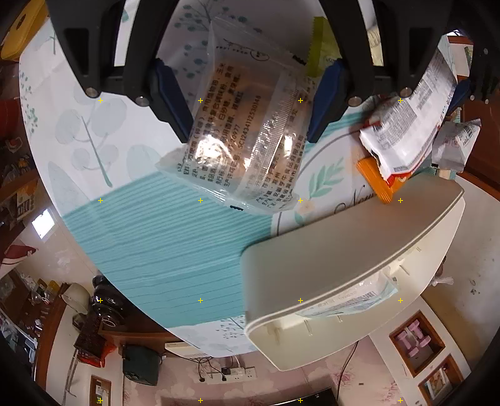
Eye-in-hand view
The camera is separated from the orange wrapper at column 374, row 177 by 0.165 m.
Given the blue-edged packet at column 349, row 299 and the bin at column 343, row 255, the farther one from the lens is the blue-edged packet.
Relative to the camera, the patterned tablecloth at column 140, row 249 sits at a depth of 0.162 m.
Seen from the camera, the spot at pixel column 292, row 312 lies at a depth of 0.102 m.
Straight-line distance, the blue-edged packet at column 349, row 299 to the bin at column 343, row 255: 0.096 m.
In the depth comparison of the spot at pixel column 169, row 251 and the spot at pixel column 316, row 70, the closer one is the spot at pixel column 316, row 70.
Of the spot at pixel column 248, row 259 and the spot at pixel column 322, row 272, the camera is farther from the spot at pixel column 248, row 259.
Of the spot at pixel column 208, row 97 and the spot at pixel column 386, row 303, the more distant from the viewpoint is the spot at pixel column 386, row 303.
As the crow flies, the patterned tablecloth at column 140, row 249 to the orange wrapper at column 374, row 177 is 0.247 m.
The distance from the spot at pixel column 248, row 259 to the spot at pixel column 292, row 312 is 0.070 m.
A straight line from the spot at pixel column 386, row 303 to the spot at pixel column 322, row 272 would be 0.286 m long.
